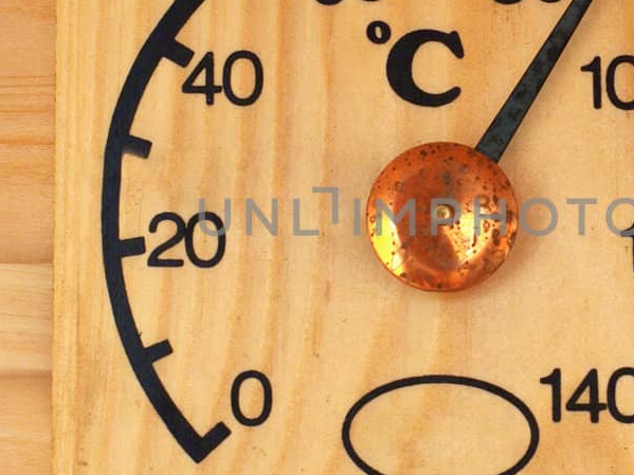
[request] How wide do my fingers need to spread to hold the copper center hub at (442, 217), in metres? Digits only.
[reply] 0.030
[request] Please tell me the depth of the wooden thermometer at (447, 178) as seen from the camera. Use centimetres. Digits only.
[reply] 44.8
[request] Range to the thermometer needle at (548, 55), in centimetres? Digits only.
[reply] 45.6
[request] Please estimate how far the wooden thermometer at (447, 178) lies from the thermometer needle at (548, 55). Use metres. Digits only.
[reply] 0.034
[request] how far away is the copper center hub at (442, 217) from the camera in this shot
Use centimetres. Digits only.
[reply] 44.5
